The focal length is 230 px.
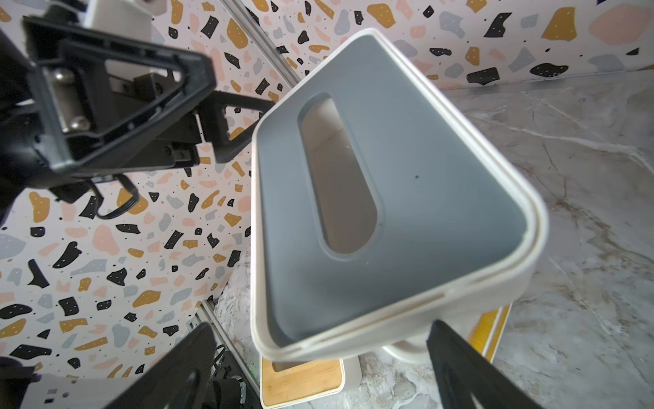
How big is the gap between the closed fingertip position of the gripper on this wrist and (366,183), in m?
0.07

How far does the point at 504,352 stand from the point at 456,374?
1.041ft

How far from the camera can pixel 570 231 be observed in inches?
12.13

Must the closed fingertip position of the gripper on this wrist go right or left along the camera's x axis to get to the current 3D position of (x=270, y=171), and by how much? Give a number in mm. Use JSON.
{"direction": "left", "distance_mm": 39}

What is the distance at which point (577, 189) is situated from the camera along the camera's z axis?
32.2 cm

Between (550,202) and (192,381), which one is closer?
(192,381)

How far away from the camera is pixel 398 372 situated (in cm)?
35.5

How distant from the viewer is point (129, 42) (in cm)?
10.9

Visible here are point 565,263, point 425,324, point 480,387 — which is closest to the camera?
point 480,387

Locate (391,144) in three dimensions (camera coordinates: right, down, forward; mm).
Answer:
(35, -28, 115)

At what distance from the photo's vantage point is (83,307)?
0.54 meters

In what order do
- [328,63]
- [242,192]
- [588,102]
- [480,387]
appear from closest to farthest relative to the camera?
[480,387] < [328,63] < [588,102] < [242,192]

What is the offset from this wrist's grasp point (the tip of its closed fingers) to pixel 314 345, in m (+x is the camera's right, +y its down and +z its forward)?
(-0.004, 0.003, -0.002)

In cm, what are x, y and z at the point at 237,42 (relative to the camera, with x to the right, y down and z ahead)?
(-23.9, -42.3, 64.6)

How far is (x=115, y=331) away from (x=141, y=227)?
0.26 metres

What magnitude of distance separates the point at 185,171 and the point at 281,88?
39.2 cm

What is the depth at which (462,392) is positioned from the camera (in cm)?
7.9

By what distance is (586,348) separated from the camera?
261 mm

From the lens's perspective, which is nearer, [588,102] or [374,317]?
[374,317]

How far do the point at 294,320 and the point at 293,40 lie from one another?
71.5 centimetres

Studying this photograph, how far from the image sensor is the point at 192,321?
2.353ft

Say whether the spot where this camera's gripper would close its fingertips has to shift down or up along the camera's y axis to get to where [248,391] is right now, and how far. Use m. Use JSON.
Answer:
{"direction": "down", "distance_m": 0.322}

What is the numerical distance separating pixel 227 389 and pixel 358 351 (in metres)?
0.53

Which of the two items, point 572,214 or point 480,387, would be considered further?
point 572,214

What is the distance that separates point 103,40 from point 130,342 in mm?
790

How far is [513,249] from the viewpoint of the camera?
74mm

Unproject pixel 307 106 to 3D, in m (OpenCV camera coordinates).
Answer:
(-0.011, -0.068, 0.172)
